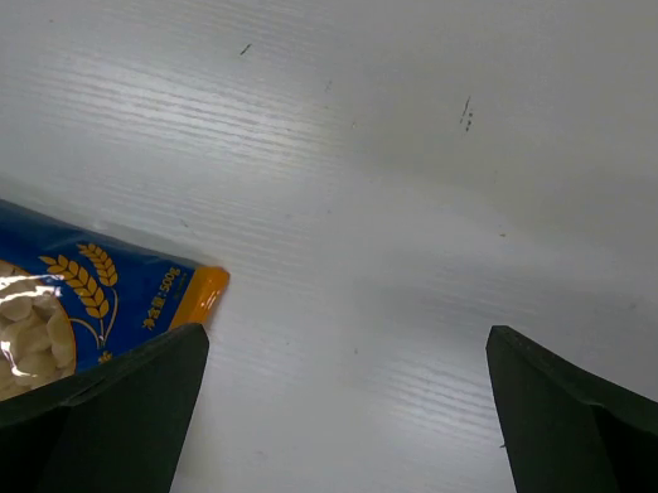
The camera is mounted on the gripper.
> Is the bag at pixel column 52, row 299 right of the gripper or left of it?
Left.
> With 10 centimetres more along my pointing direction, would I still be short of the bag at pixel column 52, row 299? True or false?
False.
